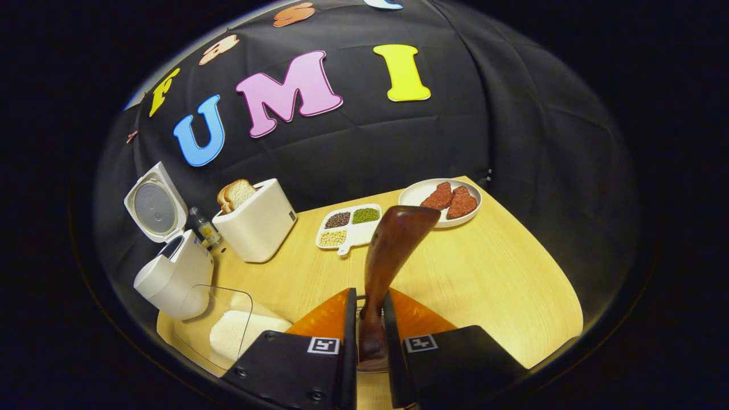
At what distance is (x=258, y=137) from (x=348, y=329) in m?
0.709

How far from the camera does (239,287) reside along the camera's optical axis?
0.331 meters

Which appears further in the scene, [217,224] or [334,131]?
[334,131]

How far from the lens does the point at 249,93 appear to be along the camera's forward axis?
1.436 ft

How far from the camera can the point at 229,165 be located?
0.582m

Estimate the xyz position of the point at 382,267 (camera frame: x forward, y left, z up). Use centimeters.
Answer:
(9.6, -0.9, -3.7)

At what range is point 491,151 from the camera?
0.590 meters

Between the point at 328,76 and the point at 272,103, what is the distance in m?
0.222

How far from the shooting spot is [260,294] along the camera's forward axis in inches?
11.92

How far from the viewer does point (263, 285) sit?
32.8 centimetres

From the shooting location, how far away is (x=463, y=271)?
239 millimetres

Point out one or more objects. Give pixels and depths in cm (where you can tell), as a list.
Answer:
- plate (417, 195): 45.6 cm
- toaster (257, 225): 37.8 cm
- spoon (393, 250): 8.8 cm
- cooker (171, 273)
- clear tray (219, 327)
- table (490, 273): 21.5 cm

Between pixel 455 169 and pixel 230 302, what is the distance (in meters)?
0.863

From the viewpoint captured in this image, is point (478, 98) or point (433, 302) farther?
point (478, 98)

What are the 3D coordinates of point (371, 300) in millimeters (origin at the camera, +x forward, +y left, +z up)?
(112, -4, -73)

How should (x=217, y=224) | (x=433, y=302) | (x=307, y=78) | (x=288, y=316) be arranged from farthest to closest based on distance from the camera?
1. (x=307, y=78)
2. (x=217, y=224)
3. (x=288, y=316)
4. (x=433, y=302)

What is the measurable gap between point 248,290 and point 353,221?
0.325 metres

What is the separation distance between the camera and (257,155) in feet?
1.893
